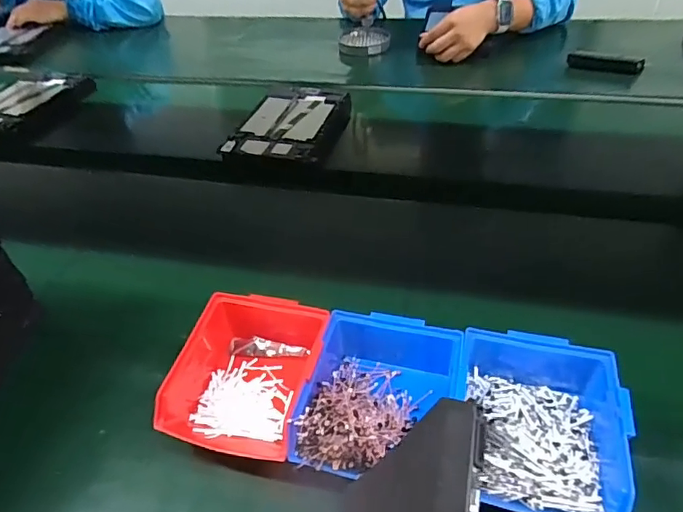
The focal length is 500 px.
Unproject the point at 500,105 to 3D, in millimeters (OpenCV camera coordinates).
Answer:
(405, -384, 1275)

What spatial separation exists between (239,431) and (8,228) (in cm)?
34.2

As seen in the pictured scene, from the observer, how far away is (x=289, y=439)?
0.391m

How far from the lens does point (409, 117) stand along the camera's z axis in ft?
4.268

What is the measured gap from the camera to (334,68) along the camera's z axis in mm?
1536

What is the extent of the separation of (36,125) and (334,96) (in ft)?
1.752

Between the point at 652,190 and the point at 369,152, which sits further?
the point at 369,152

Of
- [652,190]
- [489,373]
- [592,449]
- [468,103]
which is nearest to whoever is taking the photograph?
[592,449]

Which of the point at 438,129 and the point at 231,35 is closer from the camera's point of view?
the point at 438,129

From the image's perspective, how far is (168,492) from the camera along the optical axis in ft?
1.362

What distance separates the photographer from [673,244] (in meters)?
1.125

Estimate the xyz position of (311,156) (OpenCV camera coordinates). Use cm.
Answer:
(-4.5, -15.1, 76.3)

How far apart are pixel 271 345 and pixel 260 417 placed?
76 mm

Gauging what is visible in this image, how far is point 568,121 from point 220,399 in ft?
3.928

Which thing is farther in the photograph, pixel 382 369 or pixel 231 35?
pixel 231 35

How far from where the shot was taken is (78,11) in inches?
48.30

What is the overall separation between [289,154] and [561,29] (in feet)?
2.591

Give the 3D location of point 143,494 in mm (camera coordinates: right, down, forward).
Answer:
(-164, 198, 415)

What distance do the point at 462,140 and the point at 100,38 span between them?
37.95 inches

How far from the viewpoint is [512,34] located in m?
1.070

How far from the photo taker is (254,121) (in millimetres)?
868

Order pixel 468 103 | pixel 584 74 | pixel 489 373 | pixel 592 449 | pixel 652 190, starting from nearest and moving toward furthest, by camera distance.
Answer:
pixel 592 449 → pixel 489 373 → pixel 584 74 → pixel 652 190 → pixel 468 103

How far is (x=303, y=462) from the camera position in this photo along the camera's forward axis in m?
0.384
